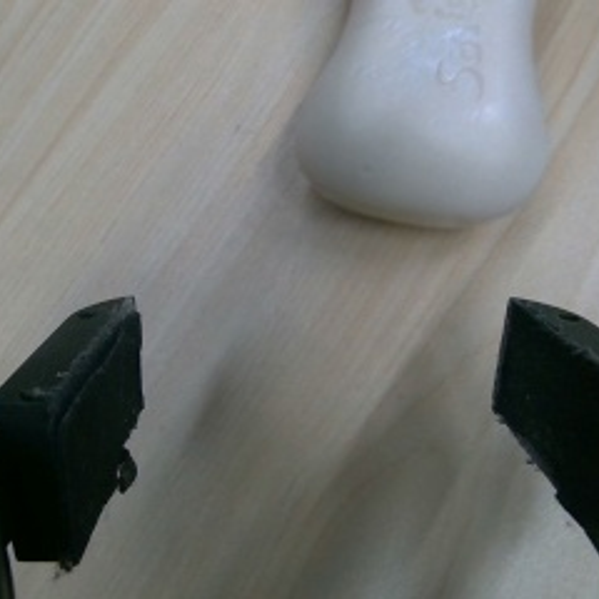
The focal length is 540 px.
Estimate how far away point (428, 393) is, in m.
0.121
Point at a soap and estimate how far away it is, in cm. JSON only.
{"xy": [428, 106], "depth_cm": 10.3}
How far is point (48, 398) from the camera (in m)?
0.066
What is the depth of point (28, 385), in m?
0.068
